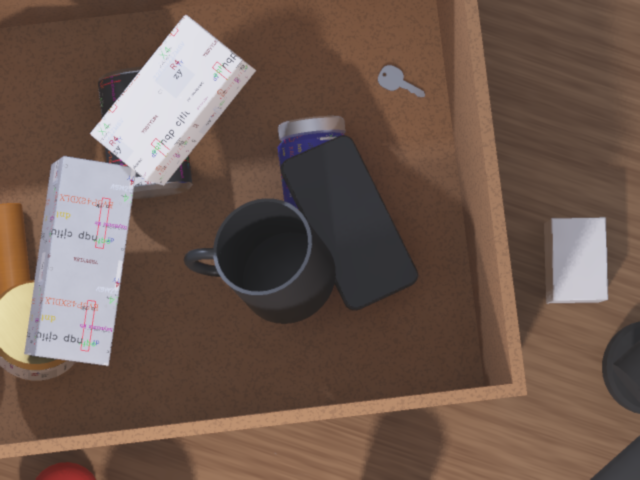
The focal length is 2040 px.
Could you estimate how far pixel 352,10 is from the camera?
1.88 m.

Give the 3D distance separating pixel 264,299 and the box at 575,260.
0.30 m.

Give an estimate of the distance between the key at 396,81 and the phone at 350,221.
0.16 m.

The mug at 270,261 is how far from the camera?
1.78 m.

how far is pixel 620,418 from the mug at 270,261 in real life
0.36 m.

